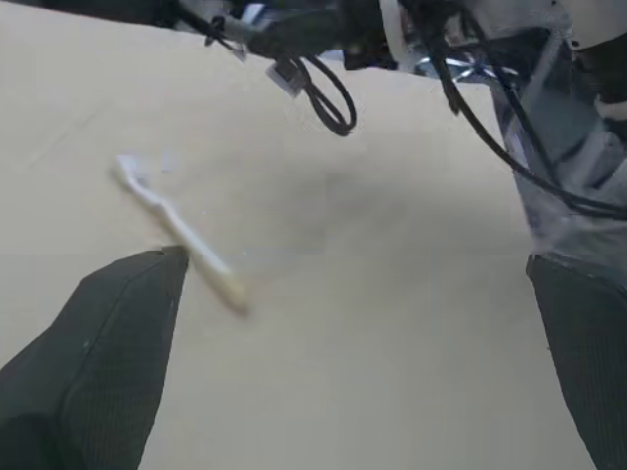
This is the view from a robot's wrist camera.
### How far is the spot at pixel <118, 343> from where the picture was taken? Reply in plain English.
The camera's distance to the spot at pixel <118, 343> comes out to 0.069 m.

### What is the distance between the camera and the spot at pixel <148, 219>? Reply in plain English.
The camera sees the spot at pixel <148, 219> at a depth of 0.367 m.

### i need the depth for the spot at pixel <286, 284>
Reply in plain English.
Relative to the camera, the spot at pixel <286, 284> sits at a depth of 0.329 m.

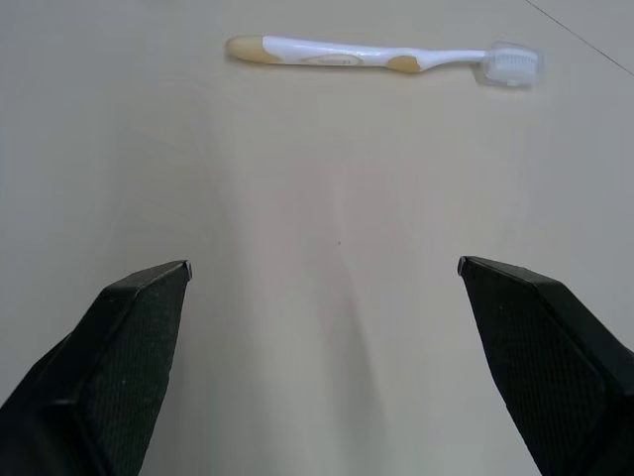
### How far is the spot at pixel <169, 299> from where the picture was taken? Reply in plain English.
The camera's distance to the spot at pixel <169, 299> comes out to 0.088 m.

### What is the distance between the camera and the spot at pixel <312, 329>? Reply in plain English.
The camera sees the spot at pixel <312, 329> at a depth of 0.166 m.

### i need the depth for the spot at pixel <218, 57>
Reply in plain English.
Relative to the camera, the spot at pixel <218, 57> sits at a depth of 0.242 m.

